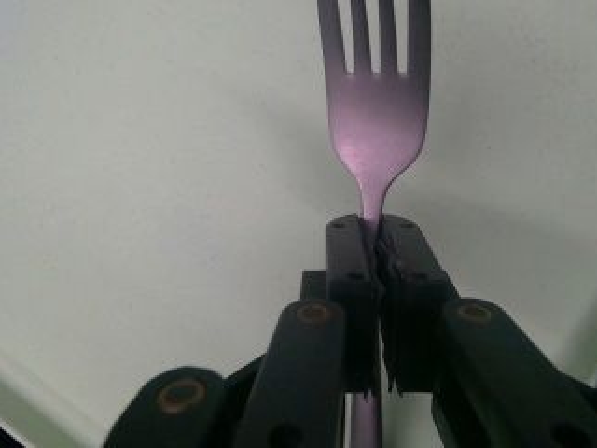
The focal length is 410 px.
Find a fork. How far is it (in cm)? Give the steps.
Pixel: (379, 101)
Endpoints: (329, 118), (426, 118)
Size in the image = 426 - 329 = 97 px
Physical size ~ 2.3 cm
Distance from the camera = focal length * physical size / size in the image = 410 * 2.3 / 97 = 9.7 cm
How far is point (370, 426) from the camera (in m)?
0.081
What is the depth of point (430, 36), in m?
0.094
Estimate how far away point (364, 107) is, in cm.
9.6
